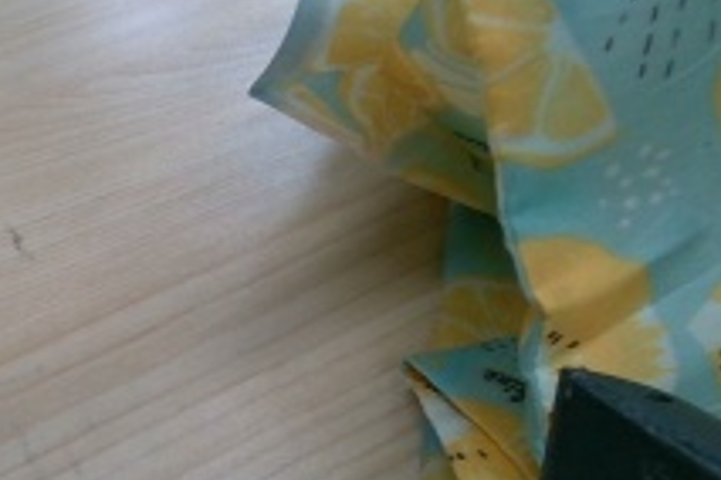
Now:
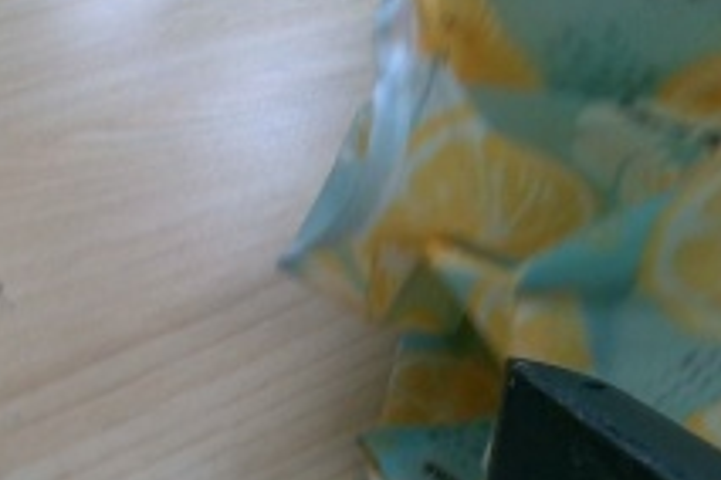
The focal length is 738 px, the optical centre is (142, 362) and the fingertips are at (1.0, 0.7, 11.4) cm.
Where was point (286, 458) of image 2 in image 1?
[331, 399]
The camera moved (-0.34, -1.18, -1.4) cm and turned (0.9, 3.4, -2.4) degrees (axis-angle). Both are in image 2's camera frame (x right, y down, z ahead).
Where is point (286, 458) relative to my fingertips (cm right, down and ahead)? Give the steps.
Match in image 1: (331, 399)
Lens distortion: small
Without the rotation = (331, 399) rotated by (-0.9, -3.4, 2.4) degrees = (283, 417)
Shift in y = 417 - 458 = -41 px
Pixels from centre = 417 - 362 = 55 px
Depth = (focal length * move down - pixels from centre * move ahead) / shift = (738 * (-1.18) - 55 * (-1.4)) / (-41) = (-870.84 - (-77)) / (-41) = -793.84 / (-41) = 19.4 cm
Right of the camera = (x - centre x) * depth / focal length = (286 - 142) * 19.4 / 738 = 3.8 cm
Down from the camera = (y - centre y) * depth / focal length = (458 - 362) * 19.4 / 738 = 2.5 cm
From the fingertips = (right, down, depth) - fingertips = (3.8, 2.5, 19.4) - (1.0, 0.7, 11.4) = (2.8, 1.8, 8.0) cm
If I closed now, would that point be between the fingertips? no
